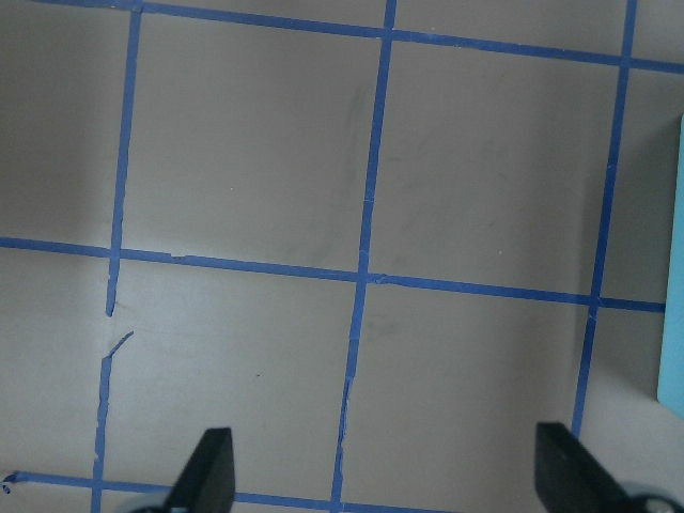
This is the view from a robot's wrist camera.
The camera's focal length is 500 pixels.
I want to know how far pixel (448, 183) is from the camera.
About 49.7 cm.
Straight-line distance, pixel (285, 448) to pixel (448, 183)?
About 31.7 cm.
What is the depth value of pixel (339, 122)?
About 49.1 cm.
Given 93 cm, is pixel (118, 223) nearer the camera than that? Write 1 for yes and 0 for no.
1
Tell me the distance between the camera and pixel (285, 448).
About 51.2 cm.
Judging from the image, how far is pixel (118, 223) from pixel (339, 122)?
About 24.1 cm.
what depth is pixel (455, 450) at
About 51.6 cm.
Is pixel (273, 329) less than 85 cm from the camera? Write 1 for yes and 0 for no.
1
